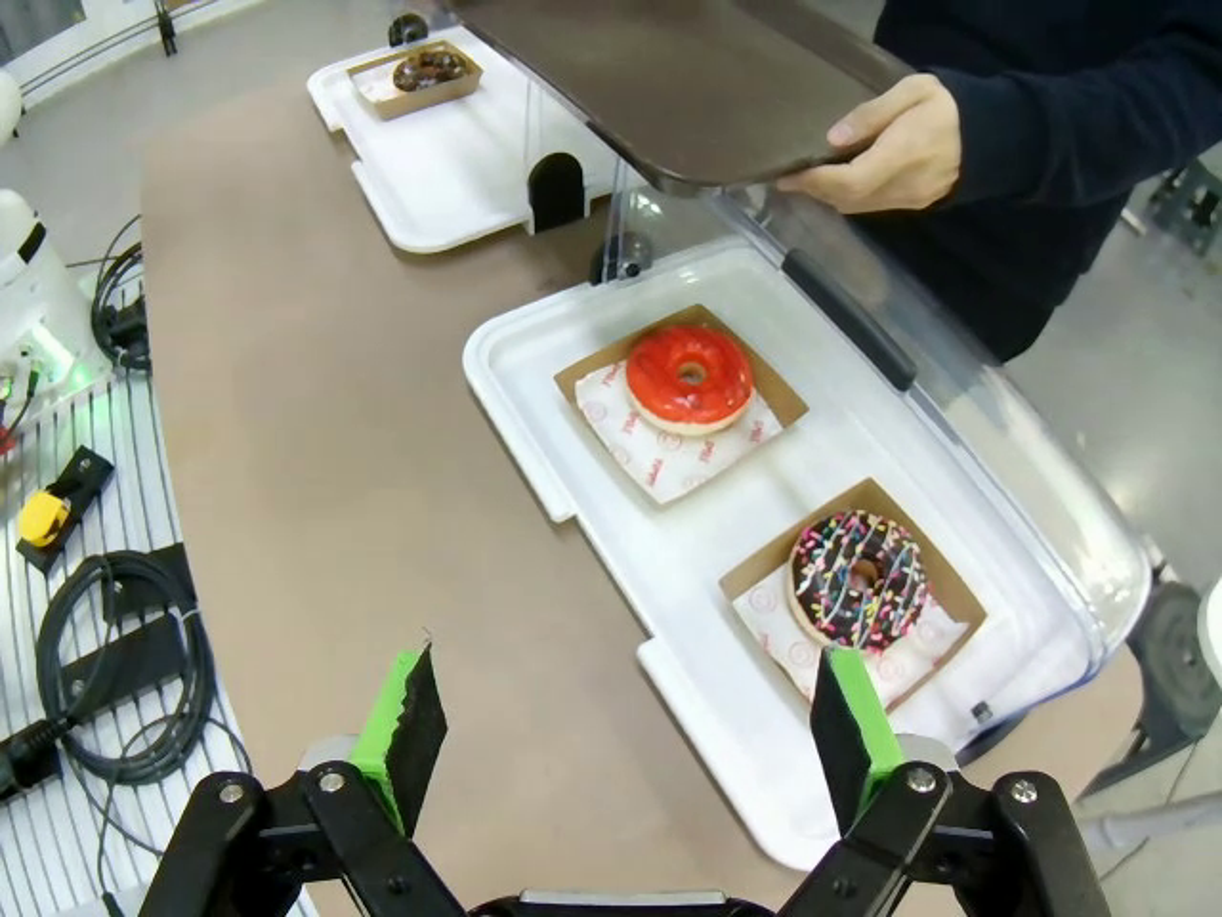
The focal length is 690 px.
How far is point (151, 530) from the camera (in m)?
0.605
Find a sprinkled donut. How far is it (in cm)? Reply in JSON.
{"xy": [860, 583], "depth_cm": 41.5}
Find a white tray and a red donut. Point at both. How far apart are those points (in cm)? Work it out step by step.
White tray: at (440, 170), depth ≈ 66.3 cm
Red donut: at (690, 371), depth ≈ 49.9 cm
Offset across the image ≈ 34.0 cm
Depth offset = 66.3 − 49.9 = 16.4 cm
Distance = √(offset across the image² + depth offset²) = √(34.0² + 16.4²) = 37.7 cm
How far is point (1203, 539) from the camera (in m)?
1.538
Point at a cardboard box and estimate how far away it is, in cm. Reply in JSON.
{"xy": [371, 77], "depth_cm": 75.6}
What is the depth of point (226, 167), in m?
0.681
